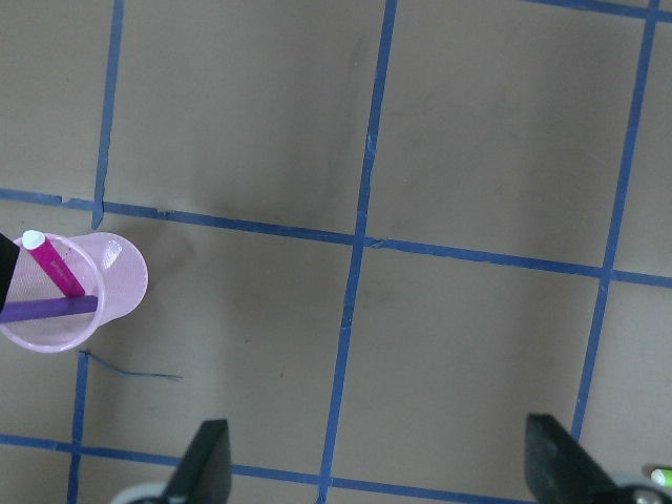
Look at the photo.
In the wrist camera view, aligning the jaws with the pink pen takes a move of 0.23 m left and 0.04 m up.
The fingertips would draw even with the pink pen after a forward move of 0.19 m.
